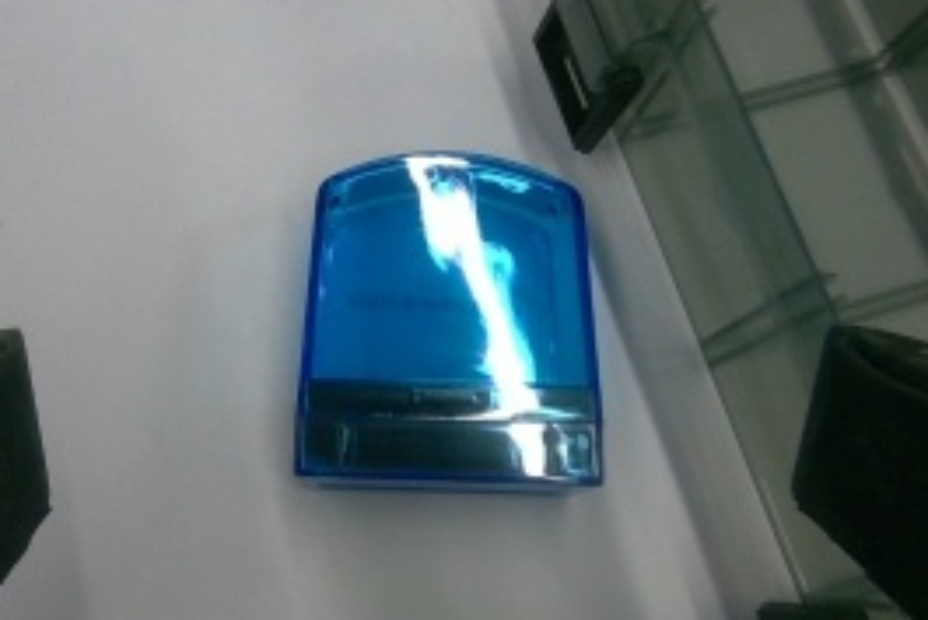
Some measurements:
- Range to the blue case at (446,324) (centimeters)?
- 12.8 cm.
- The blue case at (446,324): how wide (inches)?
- 1.9 in.
